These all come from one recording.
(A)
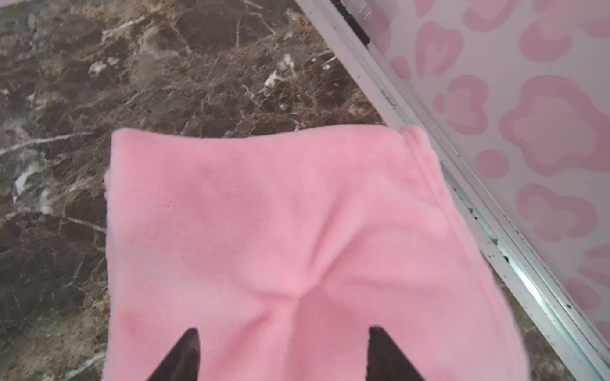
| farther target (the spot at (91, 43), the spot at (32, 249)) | spot at (91, 43) |
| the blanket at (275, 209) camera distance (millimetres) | 217 |
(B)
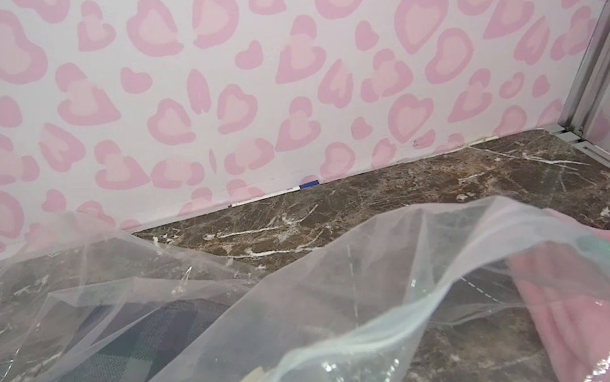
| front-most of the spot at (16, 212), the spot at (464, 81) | spot at (16, 212) |
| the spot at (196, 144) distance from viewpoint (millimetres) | 521 |
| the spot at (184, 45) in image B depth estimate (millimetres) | 454 |
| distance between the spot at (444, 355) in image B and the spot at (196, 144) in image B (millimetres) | 382 |
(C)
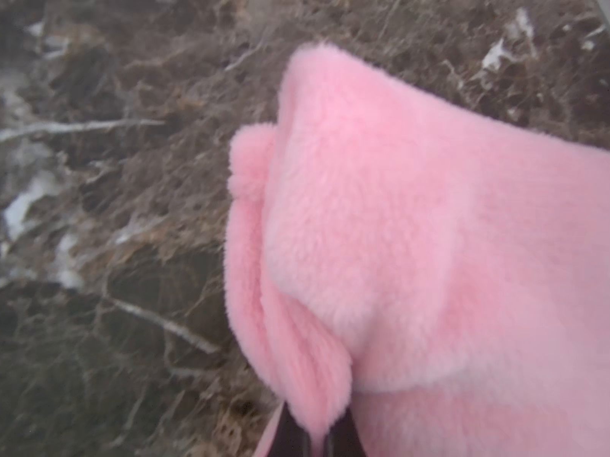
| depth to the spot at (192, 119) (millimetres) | 111 |
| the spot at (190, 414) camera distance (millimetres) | 97 |
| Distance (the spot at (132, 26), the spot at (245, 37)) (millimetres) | 48 |
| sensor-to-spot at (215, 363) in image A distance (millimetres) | 188 |
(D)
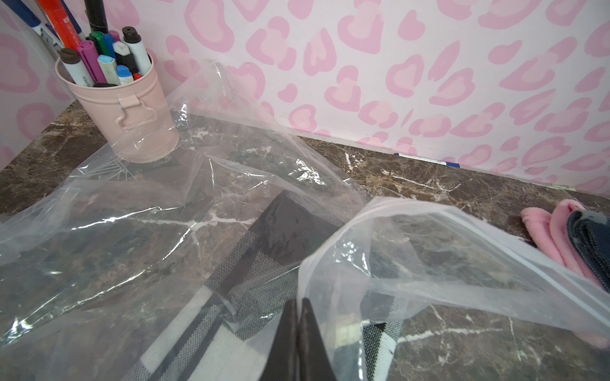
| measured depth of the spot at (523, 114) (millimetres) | 376 |
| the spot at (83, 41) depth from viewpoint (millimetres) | 210 |
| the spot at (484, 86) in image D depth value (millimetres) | 347 |
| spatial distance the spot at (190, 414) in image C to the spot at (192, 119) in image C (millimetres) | 110 |
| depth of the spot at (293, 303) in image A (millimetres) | 206 |
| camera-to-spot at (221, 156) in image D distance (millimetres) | 348 |
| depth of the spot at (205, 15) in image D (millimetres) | 303 |
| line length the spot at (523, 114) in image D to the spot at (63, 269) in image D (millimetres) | 698 |
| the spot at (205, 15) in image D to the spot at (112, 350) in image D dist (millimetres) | 392 |
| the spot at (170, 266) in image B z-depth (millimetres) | 463 |
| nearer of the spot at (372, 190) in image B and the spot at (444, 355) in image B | spot at (444, 355) in image B |
